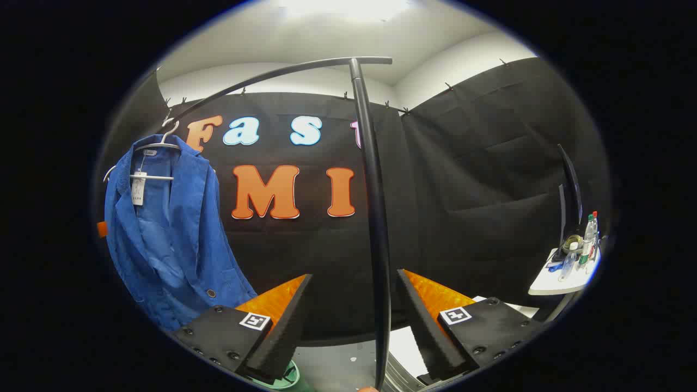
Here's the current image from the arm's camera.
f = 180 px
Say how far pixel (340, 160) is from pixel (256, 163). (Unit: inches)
19.3 inches.

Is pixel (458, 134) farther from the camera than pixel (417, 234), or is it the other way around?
Pixel (417, 234).

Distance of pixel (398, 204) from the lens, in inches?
43.0 inches.

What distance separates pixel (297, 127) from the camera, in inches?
38.1 inches.

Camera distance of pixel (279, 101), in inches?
38.3 inches.

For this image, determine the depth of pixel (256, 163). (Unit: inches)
33.3 inches.

